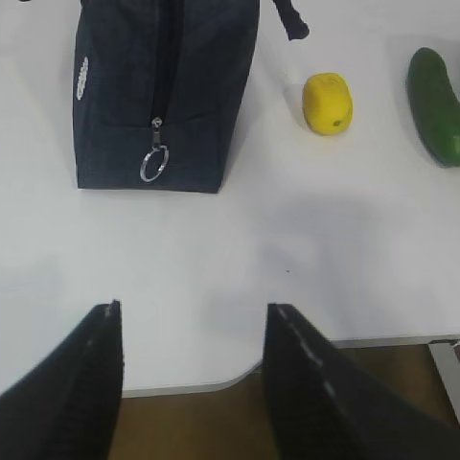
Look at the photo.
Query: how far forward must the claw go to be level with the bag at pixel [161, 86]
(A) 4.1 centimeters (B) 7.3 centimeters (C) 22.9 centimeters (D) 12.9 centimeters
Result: (C) 22.9 centimeters
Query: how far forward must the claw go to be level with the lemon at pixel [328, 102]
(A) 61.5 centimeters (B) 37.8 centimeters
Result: (B) 37.8 centimeters
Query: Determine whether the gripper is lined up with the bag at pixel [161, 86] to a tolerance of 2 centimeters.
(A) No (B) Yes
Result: (A) No
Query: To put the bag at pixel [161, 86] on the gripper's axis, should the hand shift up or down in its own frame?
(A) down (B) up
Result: (B) up
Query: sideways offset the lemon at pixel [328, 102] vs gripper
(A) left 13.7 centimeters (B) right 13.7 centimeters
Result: (B) right 13.7 centimeters
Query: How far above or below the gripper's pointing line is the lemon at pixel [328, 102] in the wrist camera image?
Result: up 0.8 centimeters
